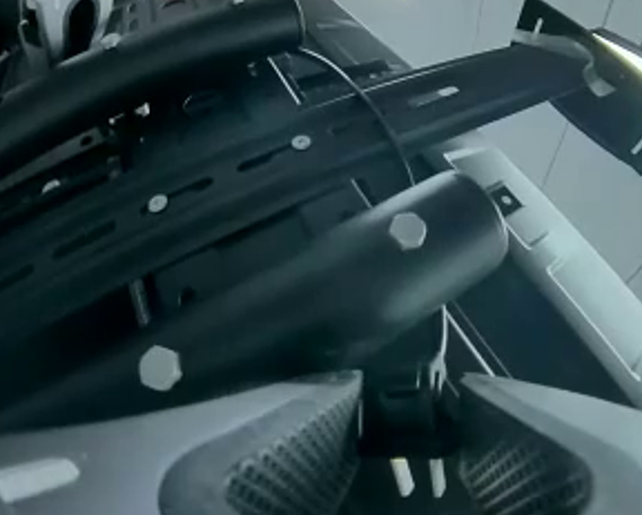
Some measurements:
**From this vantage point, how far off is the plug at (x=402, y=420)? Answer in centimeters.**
10.4 cm

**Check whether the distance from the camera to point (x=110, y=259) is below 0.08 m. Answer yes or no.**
No

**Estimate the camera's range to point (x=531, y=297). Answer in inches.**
9.7 in

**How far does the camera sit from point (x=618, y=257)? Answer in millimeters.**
1326 mm

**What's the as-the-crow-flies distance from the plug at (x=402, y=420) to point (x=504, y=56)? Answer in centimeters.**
28.8 cm

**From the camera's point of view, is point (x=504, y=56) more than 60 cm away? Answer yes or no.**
No

